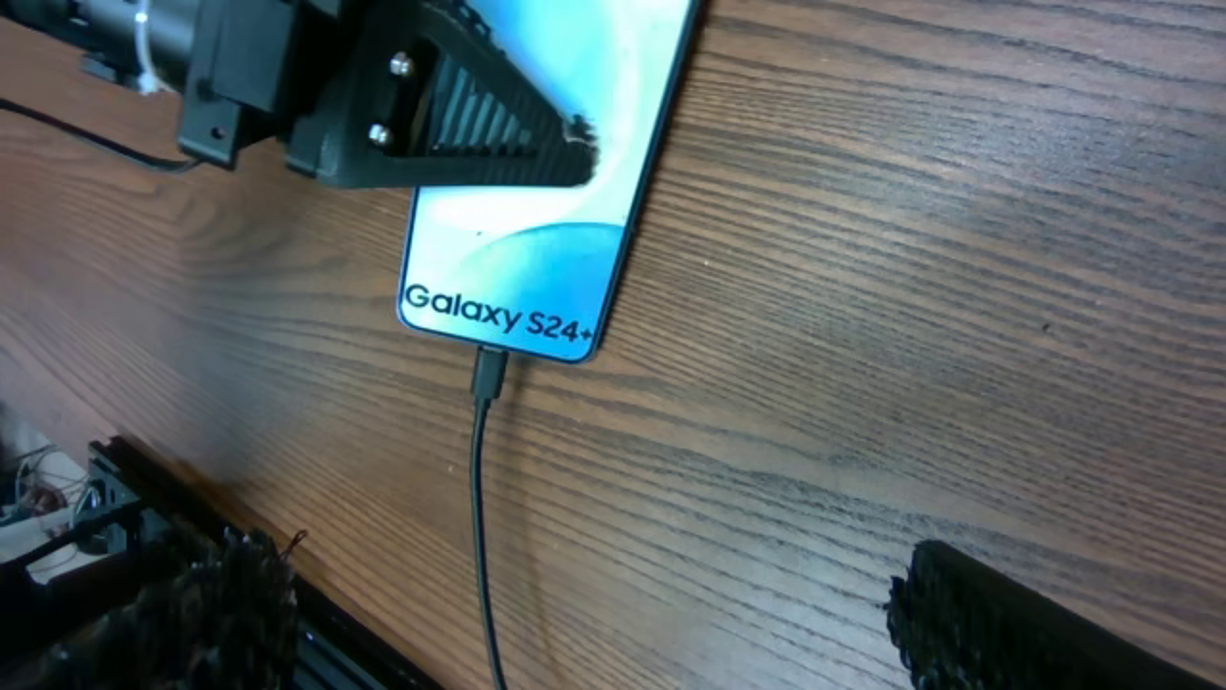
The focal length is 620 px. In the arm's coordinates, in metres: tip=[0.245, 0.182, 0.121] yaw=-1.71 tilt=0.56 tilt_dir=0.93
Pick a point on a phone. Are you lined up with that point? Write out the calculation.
Phone: at (518, 250)
Spot straight below the gripper: (797, 388)
Error right in the picture ≈ -0.097 m
Error up in the picture ≈ 0.044 m
Picture right, in the arm's axes = (cos(yaw), sin(yaw)) = (cos(-1.71), sin(-1.71)) = (-0.139, -0.990)
Picture up, in the arm's axes = (-sin(yaw), cos(yaw)) = (0.990, -0.139)
Move = error right × picture right + error up × picture up = -0.097 × (-0.139, -0.990) + 0.044 × (0.990, -0.139) = (0.057, 0.090) m
Goal = tip + move = (0.245, 0.182) + (0.057, 0.090) = (0.302, 0.272) m
Distance to move = √(0.057² + 0.090²) = 0.107 m
Lined up (within 0.02 m)? 0.107 ≥ 0.02, so no
